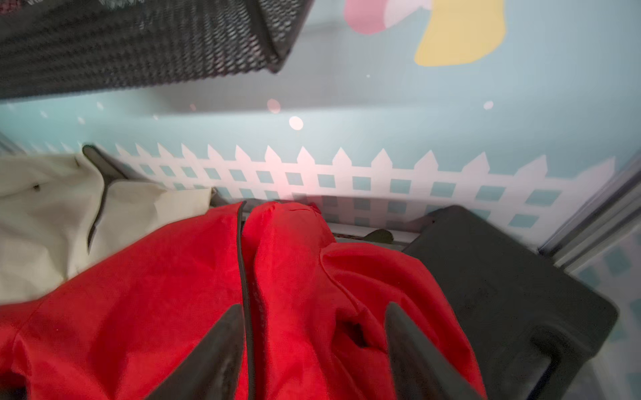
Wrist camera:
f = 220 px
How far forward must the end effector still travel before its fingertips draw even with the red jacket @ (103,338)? 0.082 m in the pointing direction.
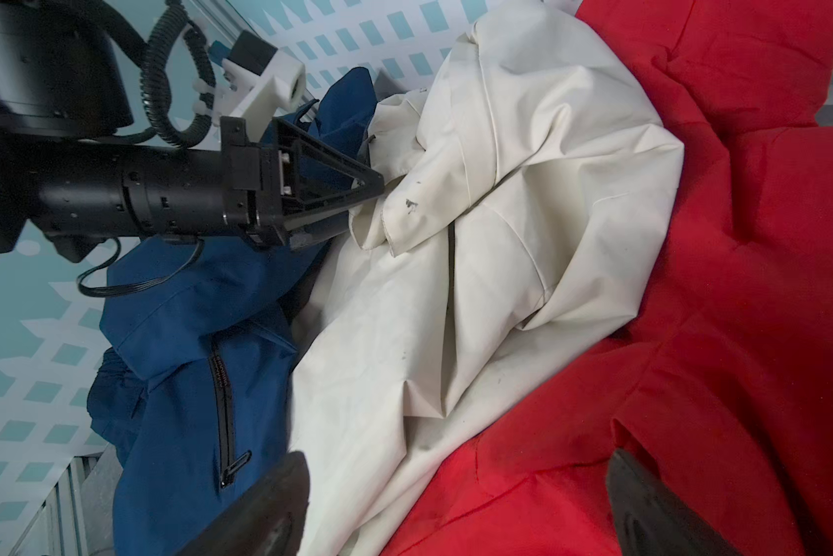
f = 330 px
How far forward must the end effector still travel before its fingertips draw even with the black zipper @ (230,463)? 0.127 m in the pointing direction.
